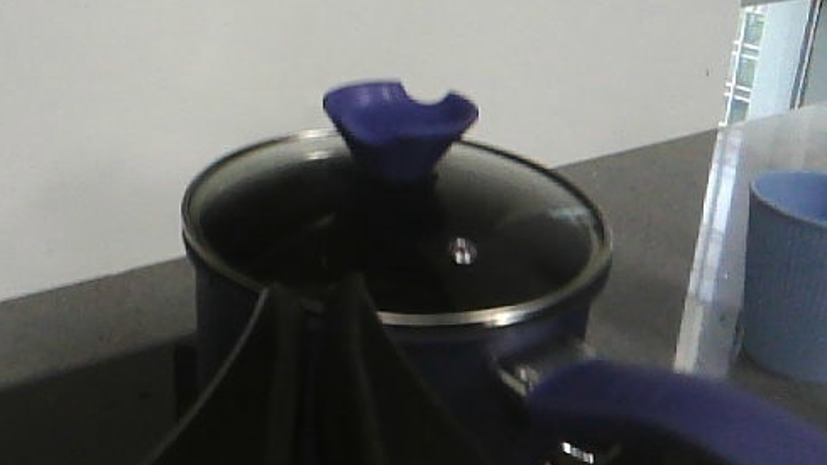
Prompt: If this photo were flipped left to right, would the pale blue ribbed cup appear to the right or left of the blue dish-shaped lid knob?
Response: left

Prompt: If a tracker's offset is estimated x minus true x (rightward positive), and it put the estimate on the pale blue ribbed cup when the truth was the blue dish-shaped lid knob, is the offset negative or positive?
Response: positive

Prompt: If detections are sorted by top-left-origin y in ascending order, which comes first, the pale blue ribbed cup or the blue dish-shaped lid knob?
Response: the blue dish-shaped lid knob

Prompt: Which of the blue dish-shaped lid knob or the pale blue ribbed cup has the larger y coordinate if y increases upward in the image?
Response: the blue dish-shaped lid knob

